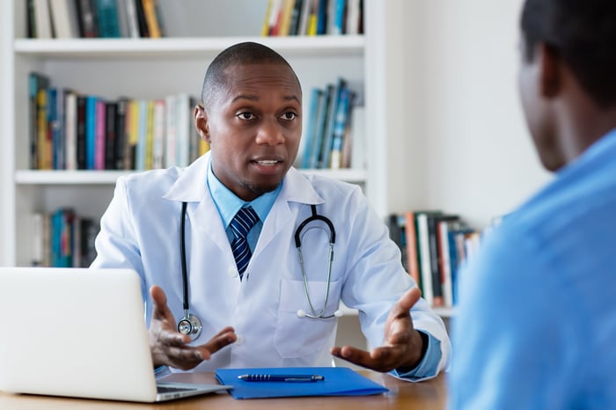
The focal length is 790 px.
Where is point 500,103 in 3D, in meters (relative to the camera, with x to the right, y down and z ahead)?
(0.67, -0.35, 2.76)

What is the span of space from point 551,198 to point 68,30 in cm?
245

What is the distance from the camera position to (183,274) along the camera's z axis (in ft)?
5.50

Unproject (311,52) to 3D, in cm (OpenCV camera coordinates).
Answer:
(1, -53, 275)

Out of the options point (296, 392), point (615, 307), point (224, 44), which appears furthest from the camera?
point (224, 44)

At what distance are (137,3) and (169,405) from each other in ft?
6.11

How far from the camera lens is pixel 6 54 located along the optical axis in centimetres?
267

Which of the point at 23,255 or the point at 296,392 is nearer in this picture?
the point at 296,392

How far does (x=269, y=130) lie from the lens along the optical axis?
1.69 m

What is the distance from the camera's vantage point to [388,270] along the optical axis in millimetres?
1688

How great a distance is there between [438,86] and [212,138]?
4.05 feet

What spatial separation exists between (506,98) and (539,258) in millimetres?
2314

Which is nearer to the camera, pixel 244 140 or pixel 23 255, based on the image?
pixel 244 140

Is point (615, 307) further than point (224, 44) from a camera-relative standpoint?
No

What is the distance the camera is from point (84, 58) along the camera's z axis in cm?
286

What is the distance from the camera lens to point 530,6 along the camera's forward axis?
0.64 m

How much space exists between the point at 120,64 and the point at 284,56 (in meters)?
0.61

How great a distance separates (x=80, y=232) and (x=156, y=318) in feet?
4.98

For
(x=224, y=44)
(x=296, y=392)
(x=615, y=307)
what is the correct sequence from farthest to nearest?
(x=224, y=44)
(x=296, y=392)
(x=615, y=307)

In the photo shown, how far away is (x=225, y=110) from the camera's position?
175cm

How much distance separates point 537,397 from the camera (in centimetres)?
55

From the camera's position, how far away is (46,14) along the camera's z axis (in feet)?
9.00

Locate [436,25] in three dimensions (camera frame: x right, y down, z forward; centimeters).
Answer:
(45, -63, 280)
